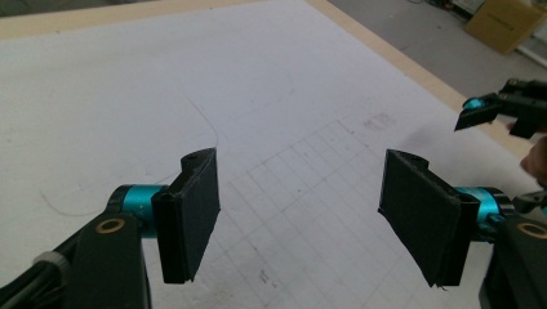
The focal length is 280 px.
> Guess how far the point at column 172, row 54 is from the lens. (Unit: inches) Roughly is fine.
It's roughly 13 in from the lens.
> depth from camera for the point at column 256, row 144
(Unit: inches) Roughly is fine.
11 in from the camera.
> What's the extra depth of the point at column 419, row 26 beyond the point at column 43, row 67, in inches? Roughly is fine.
Something like 80 in.
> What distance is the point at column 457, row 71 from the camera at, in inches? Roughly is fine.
77 in from the camera.
